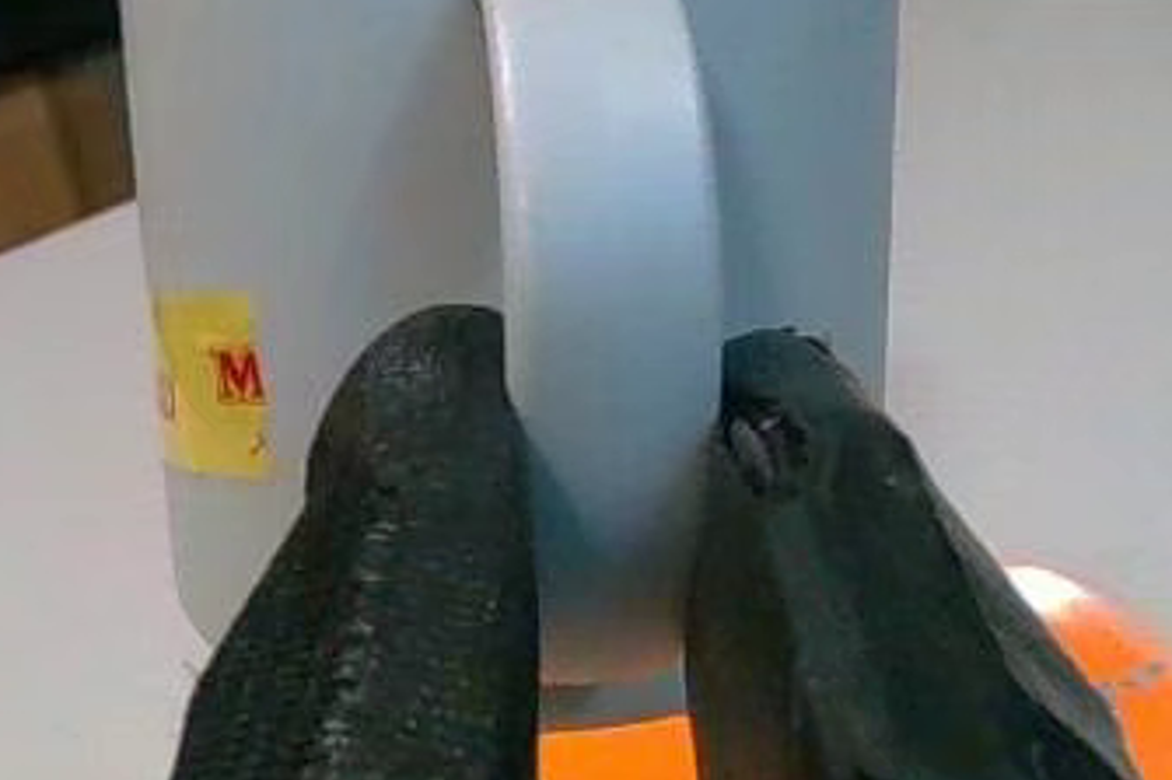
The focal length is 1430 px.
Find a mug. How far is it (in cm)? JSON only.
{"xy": [547, 61], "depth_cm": 8.7}
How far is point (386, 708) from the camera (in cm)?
6.0
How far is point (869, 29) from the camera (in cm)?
12.3
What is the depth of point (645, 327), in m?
0.083
